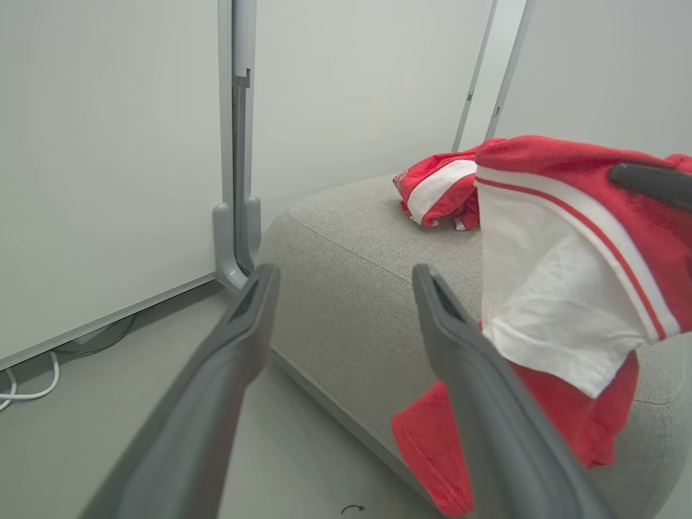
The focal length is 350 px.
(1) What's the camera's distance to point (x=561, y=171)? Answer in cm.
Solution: Roughly 19.3 centimetres
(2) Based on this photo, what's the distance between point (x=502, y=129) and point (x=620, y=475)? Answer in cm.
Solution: Roughly 131.8 centimetres
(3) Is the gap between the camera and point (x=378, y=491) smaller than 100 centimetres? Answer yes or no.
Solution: Yes
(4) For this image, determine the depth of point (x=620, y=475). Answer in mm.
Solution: Roughly 282 millimetres
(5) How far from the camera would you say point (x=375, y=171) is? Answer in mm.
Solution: Roughly 1128 millimetres
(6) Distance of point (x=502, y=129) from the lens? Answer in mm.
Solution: Roughly 1337 millimetres
